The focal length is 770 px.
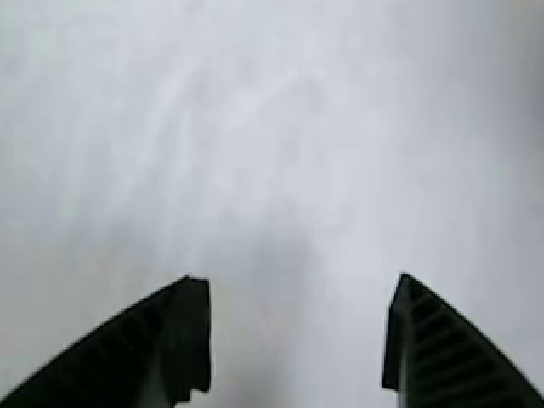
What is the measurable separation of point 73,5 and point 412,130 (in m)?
0.084

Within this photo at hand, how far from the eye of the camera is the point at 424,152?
16.1 cm

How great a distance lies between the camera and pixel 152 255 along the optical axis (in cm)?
16.0

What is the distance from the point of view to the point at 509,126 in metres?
0.161

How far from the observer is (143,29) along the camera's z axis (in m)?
0.175

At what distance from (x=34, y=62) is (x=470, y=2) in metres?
0.099

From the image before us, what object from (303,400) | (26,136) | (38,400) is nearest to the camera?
(38,400)

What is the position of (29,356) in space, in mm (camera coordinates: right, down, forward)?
(-49, 31, 156)

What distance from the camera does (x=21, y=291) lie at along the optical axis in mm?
160

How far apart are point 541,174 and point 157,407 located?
0.093 metres

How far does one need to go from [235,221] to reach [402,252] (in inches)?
1.36

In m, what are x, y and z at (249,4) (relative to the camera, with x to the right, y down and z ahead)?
(-0.005, -0.046, 0.175)

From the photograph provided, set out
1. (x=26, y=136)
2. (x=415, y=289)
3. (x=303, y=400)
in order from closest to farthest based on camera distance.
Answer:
(x=415, y=289) < (x=303, y=400) < (x=26, y=136)

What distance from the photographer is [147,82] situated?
0.171m

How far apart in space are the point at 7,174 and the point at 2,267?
21mm

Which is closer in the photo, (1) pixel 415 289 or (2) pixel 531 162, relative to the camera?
(1) pixel 415 289

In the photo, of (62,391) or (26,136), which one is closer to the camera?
(62,391)

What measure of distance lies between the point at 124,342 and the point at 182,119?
0.068 m

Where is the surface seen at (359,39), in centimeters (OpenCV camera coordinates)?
(1.9, -3.6, 17.0)

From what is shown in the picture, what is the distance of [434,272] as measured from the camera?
6.05 inches

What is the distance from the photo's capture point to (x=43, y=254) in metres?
0.162

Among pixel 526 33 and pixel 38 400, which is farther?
pixel 526 33

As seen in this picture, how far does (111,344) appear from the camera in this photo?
11.2 cm
